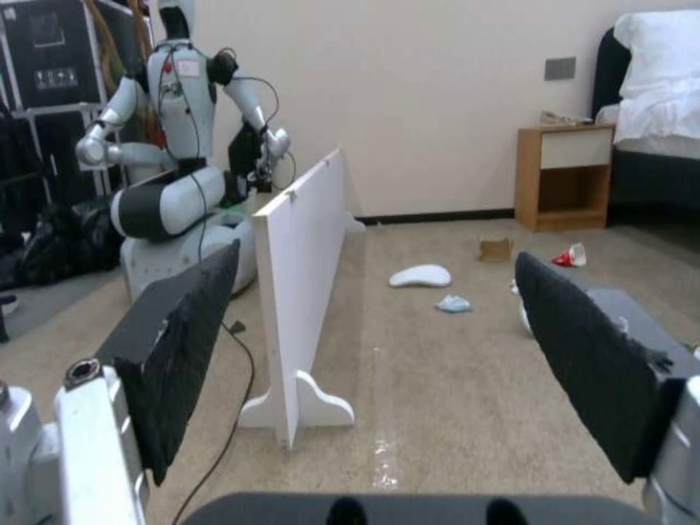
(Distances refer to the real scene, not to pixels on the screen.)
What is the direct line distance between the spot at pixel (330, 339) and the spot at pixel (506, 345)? 58.0 centimetres
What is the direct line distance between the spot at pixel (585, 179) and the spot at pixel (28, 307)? 310.6 centimetres
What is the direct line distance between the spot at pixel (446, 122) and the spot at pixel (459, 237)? 61.1 centimetres
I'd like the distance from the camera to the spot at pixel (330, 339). 124.8 centimetres
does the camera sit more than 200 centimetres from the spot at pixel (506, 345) No
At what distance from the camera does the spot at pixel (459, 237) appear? 215.0 centimetres
